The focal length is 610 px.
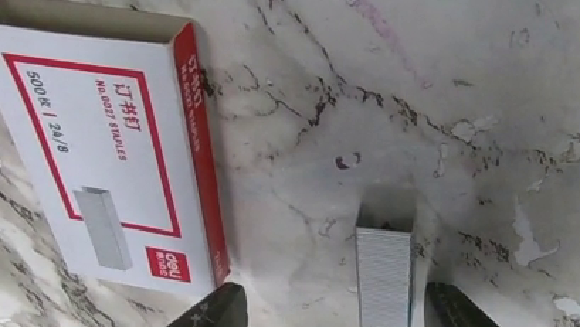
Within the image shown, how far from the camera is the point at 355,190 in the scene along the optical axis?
0.431 feet

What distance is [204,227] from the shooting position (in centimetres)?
13.7

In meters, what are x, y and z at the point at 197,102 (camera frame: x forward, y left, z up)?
(0.123, 0.017, 0.011)

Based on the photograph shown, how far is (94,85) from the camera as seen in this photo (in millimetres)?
118

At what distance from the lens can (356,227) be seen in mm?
128

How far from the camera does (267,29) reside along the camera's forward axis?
0.113 metres

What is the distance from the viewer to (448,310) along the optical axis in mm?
115

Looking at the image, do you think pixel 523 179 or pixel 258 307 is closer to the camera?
pixel 523 179

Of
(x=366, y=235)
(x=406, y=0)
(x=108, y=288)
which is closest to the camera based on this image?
(x=406, y=0)

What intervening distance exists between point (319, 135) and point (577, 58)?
5.1cm

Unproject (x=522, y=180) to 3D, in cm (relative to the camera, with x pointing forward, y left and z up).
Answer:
(11.8, -4.6, -0.3)

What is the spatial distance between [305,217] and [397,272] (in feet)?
0.080

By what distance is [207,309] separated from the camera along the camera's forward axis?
0.122m

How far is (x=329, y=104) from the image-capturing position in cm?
11.9

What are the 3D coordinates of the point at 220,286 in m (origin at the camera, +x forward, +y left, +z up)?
(0.150, 0.016, -0.030)

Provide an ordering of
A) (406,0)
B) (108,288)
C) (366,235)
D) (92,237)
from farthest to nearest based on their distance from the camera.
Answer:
(108,288)
(92,237)
(366,235)
(406,0)

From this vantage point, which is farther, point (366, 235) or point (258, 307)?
point (258, 307)

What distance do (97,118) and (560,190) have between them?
91 millimetres

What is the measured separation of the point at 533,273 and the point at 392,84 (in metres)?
0.057

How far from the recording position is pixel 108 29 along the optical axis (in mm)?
119

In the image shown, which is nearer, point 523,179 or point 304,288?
point 523,179

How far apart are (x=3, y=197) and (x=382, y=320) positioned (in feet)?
0.330

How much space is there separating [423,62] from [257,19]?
0.100ft
